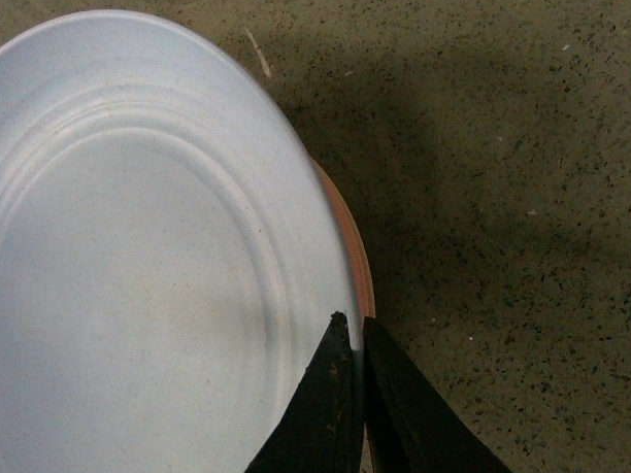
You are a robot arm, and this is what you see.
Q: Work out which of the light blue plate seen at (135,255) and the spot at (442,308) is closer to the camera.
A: the light blue plate seen at (135,255)
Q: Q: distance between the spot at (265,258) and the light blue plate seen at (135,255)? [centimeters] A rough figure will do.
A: 5 centimetres
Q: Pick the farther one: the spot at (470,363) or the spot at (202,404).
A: the spot at (470,363)
